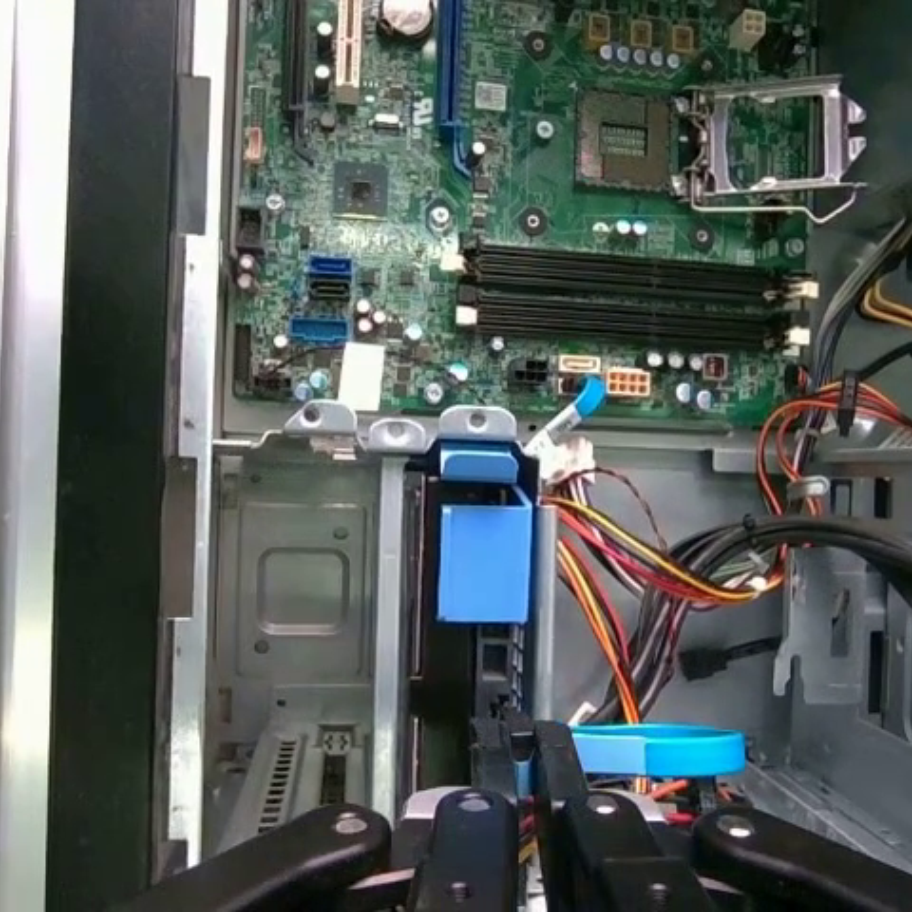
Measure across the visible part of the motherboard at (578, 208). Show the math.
Actual size ≈ 23.4 cm
Edge pixels: (236, 201), (796, 214)
Size in the image = √((796 − 236)² + (214 − 201)²) = 560 px
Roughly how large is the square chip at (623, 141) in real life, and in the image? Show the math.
Actual size ≈ 4.1 cm
Edge pixels: (579, 140), (672, 143)
Size in the image = √((672 − 579)² + (143 − 140)²) = 93 px
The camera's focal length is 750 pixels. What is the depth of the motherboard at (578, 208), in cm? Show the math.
Distance from the camera = focal length × actual size / size in the image = 750 × 23.4 / 560 = 31.3 cm
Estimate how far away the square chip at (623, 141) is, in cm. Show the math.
Distance from the camera = focal length × actual size / size in the image = 750 × 4.1 / 93 = 33.1 cm
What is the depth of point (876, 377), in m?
0.348
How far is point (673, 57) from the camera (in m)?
0.317
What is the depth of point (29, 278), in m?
0.301
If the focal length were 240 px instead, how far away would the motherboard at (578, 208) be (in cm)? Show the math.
Distance from the camera = focal length × actual size / size in the image = 240 × 23.4 / 560 = 10.0 cm
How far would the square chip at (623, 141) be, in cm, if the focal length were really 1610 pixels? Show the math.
Distance from the camera = focal length × actual size / size in the image = 1610 × 4.1 / 93 = 71.0 cm
